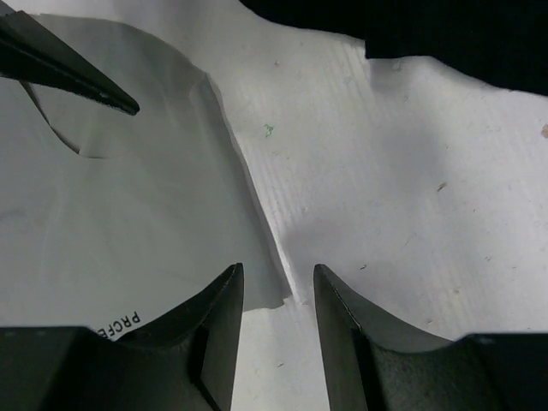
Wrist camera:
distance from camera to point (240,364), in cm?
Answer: I'd estimate 20.1 centimeters.
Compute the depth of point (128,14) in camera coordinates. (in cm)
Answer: Maybe 19.4 centimeters.
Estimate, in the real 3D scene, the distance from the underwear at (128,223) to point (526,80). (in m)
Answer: Roughly 0.220 meters in a straight line.
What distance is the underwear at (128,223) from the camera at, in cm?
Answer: Looks like 21.1 centimeters.
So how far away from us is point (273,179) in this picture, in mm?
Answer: Somewhere near 181 millimeters.
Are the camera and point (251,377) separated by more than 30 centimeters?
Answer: no
